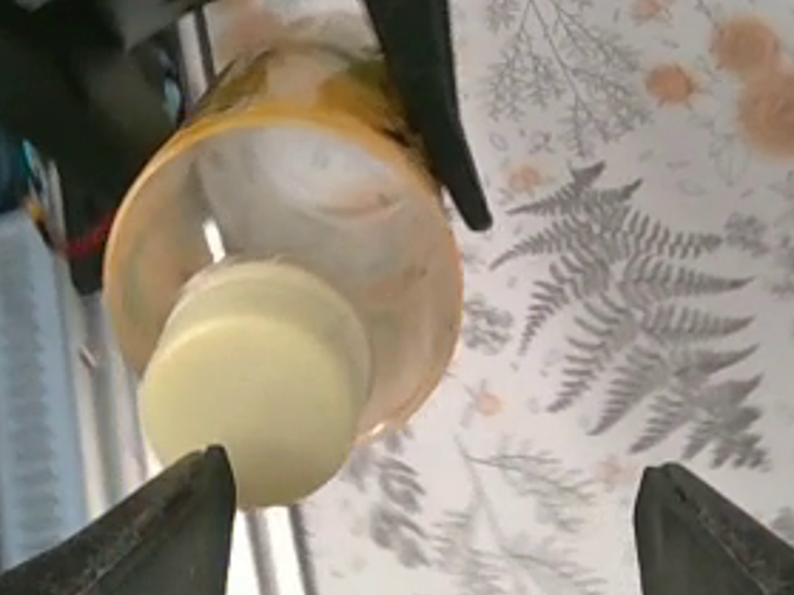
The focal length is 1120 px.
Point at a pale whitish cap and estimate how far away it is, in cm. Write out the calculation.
Pixel: (257, 374)
Opposite edges: (164, 333), (357, 430)
Size in the image = √((357 − 164)² + (430 − 333)²) = 216 px
Real size ≈ 2.9 cm
Depth = focal length × real size ÷ size in the image = 1120 × 2.9 ÷ 216 = 15.0 cm
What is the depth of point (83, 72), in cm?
22.8
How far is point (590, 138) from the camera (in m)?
0.514
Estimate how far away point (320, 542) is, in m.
0.467
